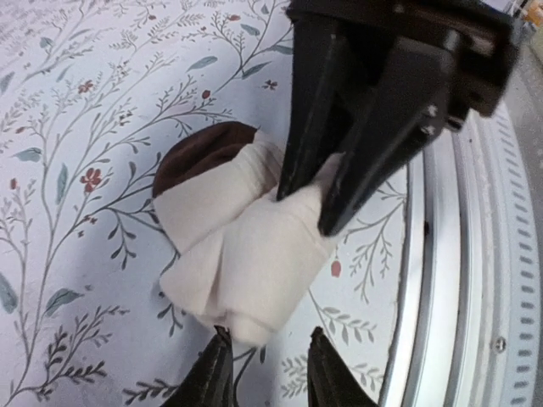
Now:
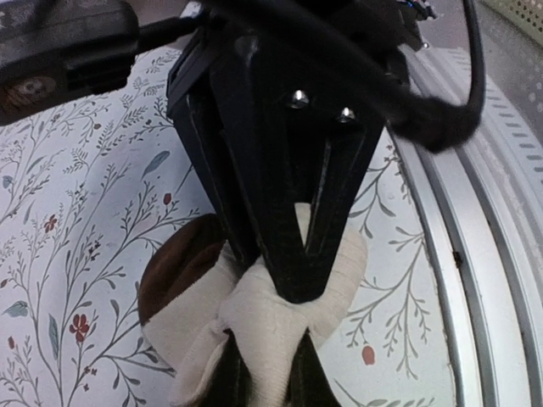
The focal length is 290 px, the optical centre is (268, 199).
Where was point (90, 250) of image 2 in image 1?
[121, 117]
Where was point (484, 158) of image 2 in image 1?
[475, 164]
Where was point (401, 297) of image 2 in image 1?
[374, 234]
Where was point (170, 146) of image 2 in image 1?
[219, 54]
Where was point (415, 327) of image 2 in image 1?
[378, 262]
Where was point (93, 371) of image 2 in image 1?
[93, 220]
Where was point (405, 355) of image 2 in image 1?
[364, 281]
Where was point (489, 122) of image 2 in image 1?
[490, 139]
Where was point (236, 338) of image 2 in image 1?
moved
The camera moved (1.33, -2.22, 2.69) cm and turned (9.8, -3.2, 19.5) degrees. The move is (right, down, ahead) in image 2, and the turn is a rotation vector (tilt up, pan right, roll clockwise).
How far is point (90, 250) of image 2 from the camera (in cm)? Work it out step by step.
Same point in image 1: (121, 117)
Lens distortion: too large to triangulate
Depth by eye ≈ 15.1 cm
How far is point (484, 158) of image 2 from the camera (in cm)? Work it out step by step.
Same point in image 1: (475, 164)
Lens distortion: too large to triangulate
Depth by eye ≈ 15.0 cm
